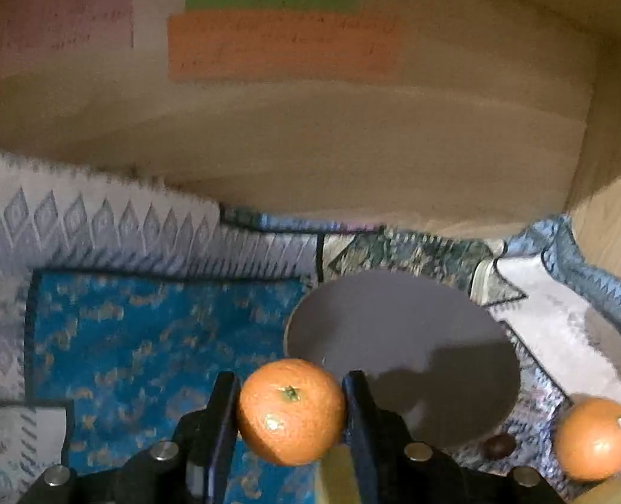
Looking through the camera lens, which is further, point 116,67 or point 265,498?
point 116,67

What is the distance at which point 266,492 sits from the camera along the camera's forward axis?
0.183 meters

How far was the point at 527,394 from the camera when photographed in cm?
25.1

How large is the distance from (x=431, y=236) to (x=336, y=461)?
0.925 feet

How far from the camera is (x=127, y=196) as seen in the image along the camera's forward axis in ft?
0.641

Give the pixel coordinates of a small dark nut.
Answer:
[499,445]

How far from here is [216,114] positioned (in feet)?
0.972

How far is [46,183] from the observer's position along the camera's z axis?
14.8cm

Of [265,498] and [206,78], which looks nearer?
[265,498]

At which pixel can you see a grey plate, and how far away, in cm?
[405,334], 30.5 cm

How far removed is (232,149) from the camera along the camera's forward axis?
31.7 cm

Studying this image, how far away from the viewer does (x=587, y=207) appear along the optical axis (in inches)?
16.10

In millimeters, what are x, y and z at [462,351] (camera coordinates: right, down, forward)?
(132, 83, 289)

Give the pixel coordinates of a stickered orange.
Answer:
(594,439)

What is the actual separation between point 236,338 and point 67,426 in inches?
6.17

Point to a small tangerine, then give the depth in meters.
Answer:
[290, 411], 0.091 meters

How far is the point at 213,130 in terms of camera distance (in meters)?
0.303

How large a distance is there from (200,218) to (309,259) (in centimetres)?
13.6

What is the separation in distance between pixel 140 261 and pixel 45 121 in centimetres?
18.1

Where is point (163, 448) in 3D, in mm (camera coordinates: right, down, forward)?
(-33, 44, 69)

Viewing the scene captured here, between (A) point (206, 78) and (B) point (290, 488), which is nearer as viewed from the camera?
(B) point (290, 488)
